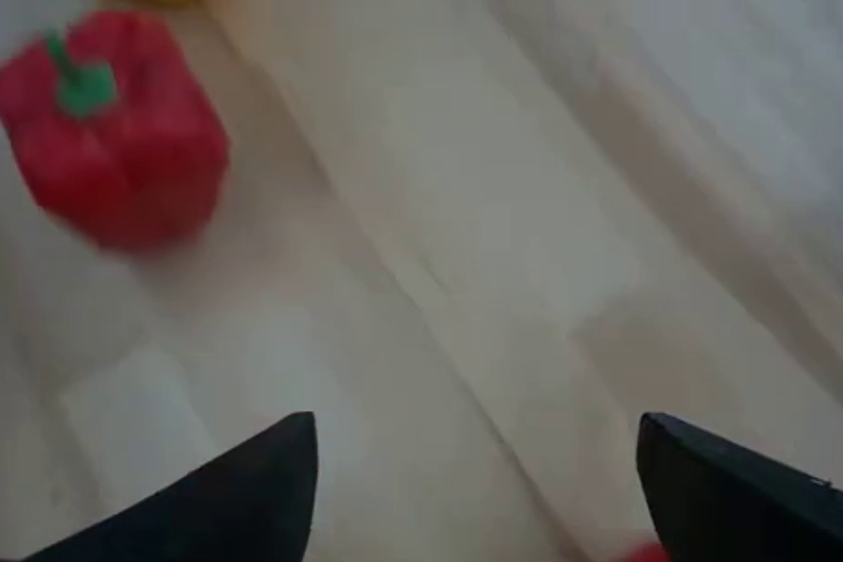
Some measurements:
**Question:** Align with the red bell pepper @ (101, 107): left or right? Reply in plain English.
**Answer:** The red bell pepper @ (101, 107) is positioned to the gripper's left.

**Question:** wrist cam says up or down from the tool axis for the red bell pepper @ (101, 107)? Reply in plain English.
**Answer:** Going by the hand-eye camera, the hand must shift toward the red bell pepper @ (101, 107) up.

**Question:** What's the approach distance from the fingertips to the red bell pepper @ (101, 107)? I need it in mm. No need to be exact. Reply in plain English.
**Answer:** Only counting the approach direction, the red bell pepper @ (101, 107) is forward of the fingertip plane by 99 mm.

